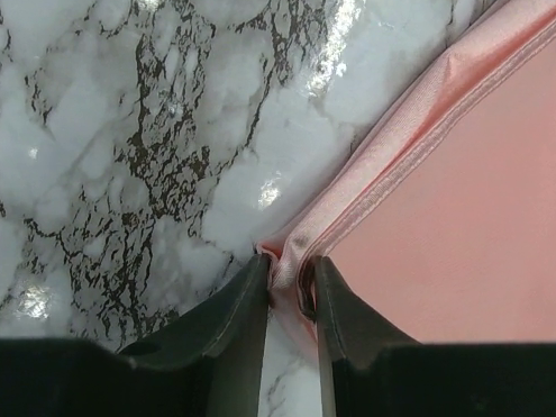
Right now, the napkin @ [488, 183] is 0.092 m from the gripper tips.
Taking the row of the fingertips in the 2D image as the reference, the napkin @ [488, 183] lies above it.
